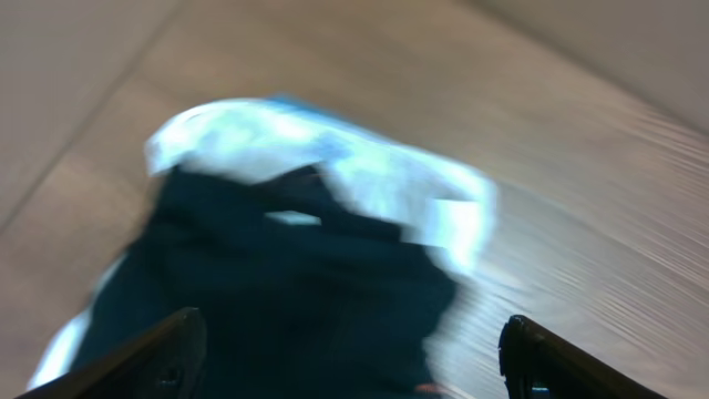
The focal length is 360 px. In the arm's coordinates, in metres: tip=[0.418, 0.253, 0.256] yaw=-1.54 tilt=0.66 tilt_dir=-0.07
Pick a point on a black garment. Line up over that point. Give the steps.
Black garment: at (321, 298)
Where the gripper would land: (335, 292)
Gap right in the image ≈ -0.010 m
Gap up in the image ≈ -0.005 m
Image right, in the arm's axes = (cos(yaw), sin(yaw)) = (cos(-1.54), sin(-1.54)) = (0.031, -1.000)
Image up, in the arm's axes = (-sin(yaw), cos(yaw)) = (1.000, 0.031)
Move = gap right × image right + gap up × image up = -0.010 × (0.031, -1.000) + (-0.005) × (1.000, 0.031) = (-0.005, 0.010) m
New position = tip + move = (0.418, 0.253) + (-0.005, 0.010) = (0.413, 0.263) m
Length of the move = √((-0.005)² + 0.010²) = 0.011 m
Lined up before the move (within 0.02 m)? 0.011 < 0.02, so yes
